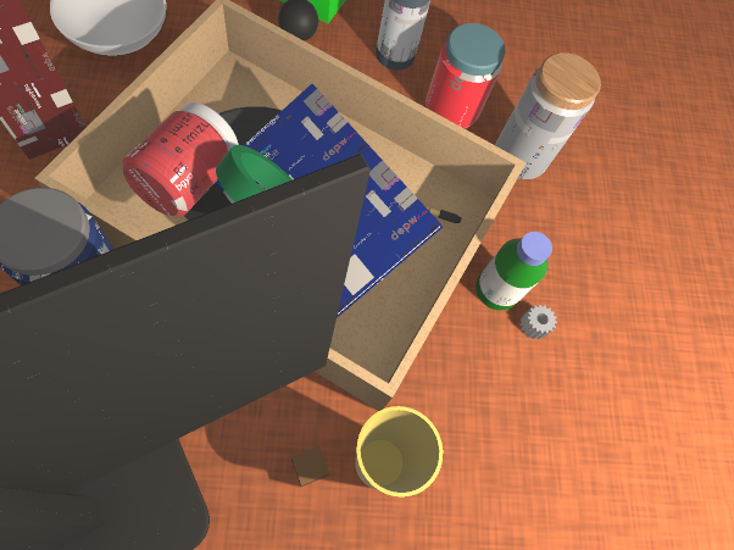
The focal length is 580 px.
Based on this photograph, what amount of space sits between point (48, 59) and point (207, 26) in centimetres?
18.4

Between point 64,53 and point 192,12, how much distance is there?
166 millimetres

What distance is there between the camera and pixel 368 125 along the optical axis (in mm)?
706

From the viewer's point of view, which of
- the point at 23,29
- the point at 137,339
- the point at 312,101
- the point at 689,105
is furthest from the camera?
the point at 689,105

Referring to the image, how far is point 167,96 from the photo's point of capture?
0.67 metres

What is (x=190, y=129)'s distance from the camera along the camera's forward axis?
0.55 m

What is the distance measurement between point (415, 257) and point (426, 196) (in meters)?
0.08

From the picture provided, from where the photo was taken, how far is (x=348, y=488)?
21.58 inches

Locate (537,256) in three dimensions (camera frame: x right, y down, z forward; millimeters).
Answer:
(159, -17, 543)

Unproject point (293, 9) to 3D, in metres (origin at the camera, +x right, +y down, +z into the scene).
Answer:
(-0.090, -0.326, 0.711)

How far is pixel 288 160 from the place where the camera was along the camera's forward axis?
0.62 m

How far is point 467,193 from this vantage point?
69.2cm

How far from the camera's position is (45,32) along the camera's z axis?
713 millimetres

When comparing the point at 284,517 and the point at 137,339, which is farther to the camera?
the point at 284,517

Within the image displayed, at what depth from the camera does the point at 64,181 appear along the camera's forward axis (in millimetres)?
579

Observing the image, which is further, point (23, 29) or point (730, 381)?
point (730, 381)

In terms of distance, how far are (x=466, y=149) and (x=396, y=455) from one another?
1.111 feet
